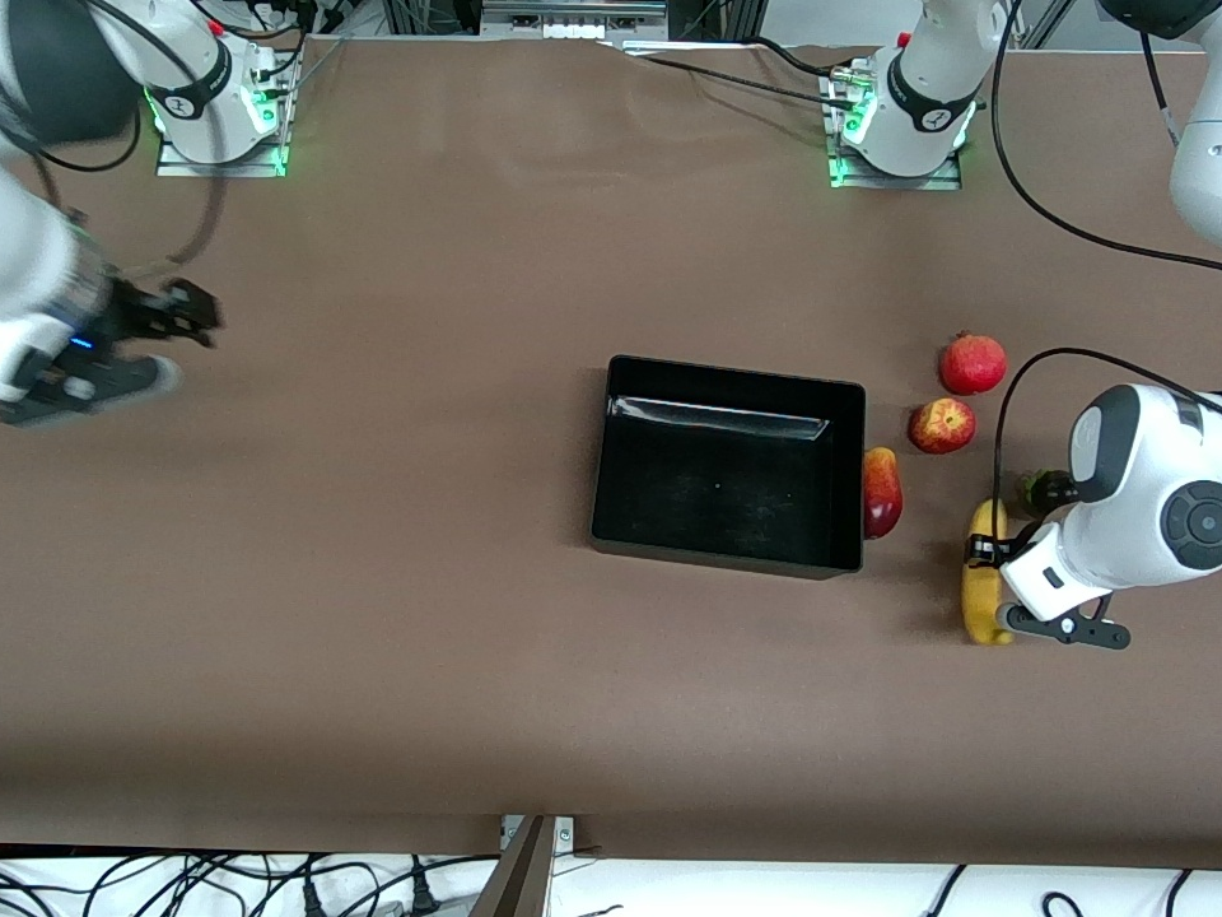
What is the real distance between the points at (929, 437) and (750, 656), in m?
0.38
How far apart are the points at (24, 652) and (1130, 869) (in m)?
1.34
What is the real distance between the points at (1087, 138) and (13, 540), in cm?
165.1
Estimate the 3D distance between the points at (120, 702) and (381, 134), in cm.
88.3
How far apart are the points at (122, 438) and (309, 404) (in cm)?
25.3
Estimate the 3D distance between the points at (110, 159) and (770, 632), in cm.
118.6
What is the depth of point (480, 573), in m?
1.06
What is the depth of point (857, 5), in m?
2.25
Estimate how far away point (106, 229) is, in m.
1.23
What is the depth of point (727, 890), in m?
0.95
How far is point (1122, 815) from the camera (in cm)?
97.1
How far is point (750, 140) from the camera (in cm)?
127.2
